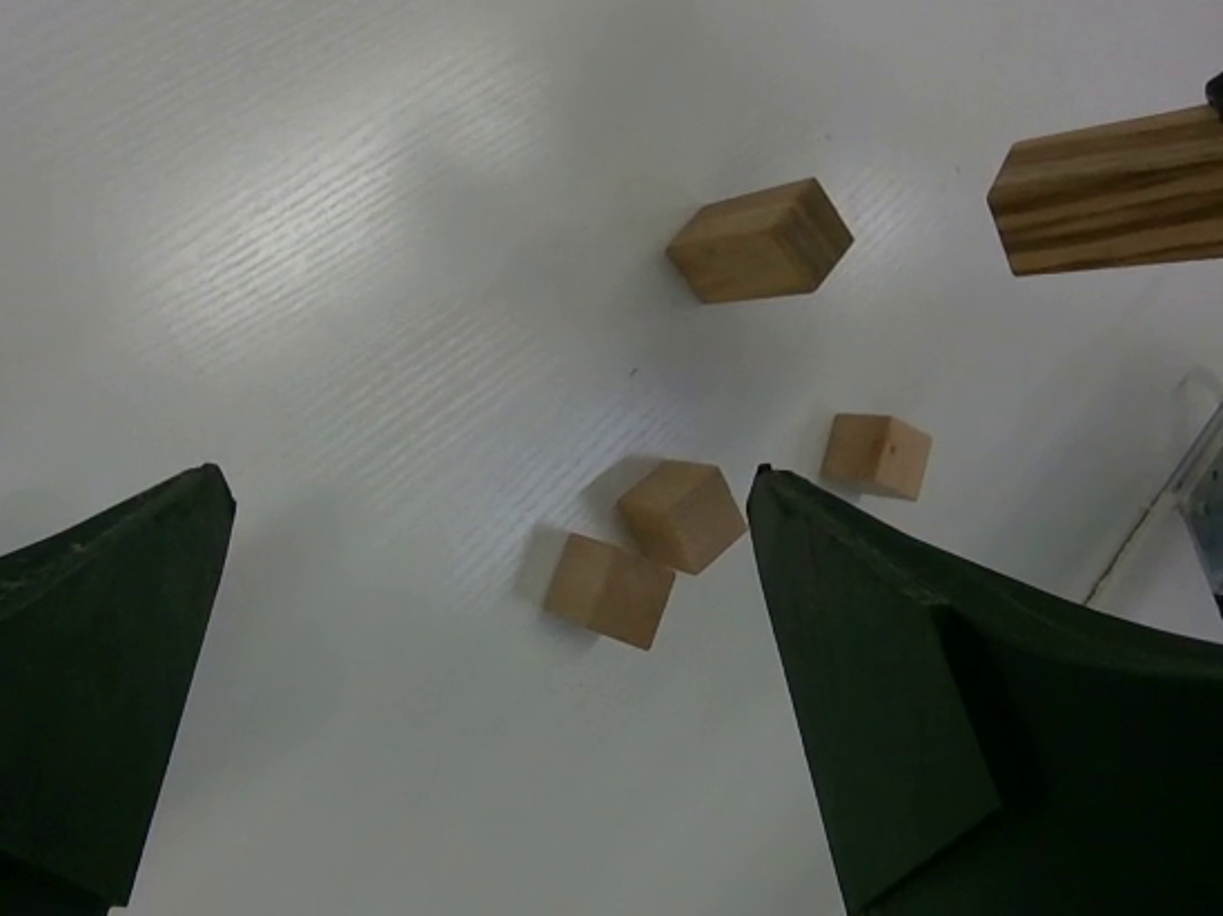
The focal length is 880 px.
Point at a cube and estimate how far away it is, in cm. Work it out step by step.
Position in the image: (682, 515)
Edges: (651, 475), (718, 555)
Span in pixels = sqrt((718 - 651)**2 + (555 - 475)**2) = 104 px
True span ~ 3.8 cm
Depth = focal length * true span / span in pixels = 880 * 3.8 / 104 = 32.2 cm
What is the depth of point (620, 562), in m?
0.30
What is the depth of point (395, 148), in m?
0.29
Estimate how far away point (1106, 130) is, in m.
0.24
